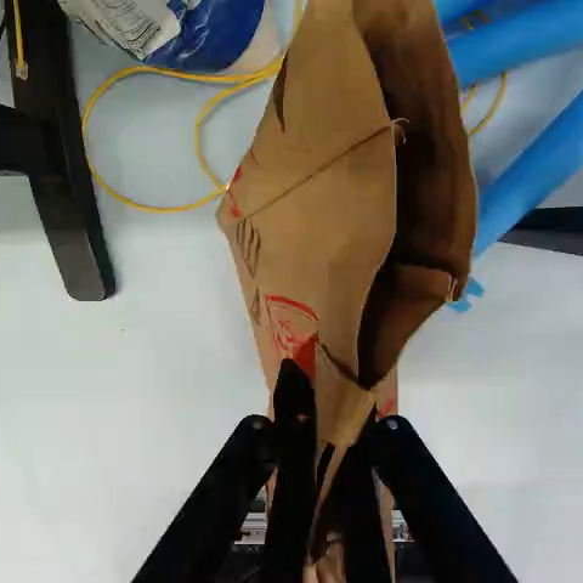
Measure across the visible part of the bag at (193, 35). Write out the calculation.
Real size ≈ 21.5 cm
Endpoints: (96, 35), (277, 35)
Apparent size = 277 - 96 = 181 px
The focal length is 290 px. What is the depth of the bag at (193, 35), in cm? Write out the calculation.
Depth = focal length * real size / apparent size = 290 * 21.5 / 181 = 34.4 cm
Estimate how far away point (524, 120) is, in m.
0.43
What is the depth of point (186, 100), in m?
0.41
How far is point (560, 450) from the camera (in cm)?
58.0
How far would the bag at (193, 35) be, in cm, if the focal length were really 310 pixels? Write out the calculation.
Depth = focal length * real size / apparent size = 310 * 21.5 / 181 = 36.8 cm
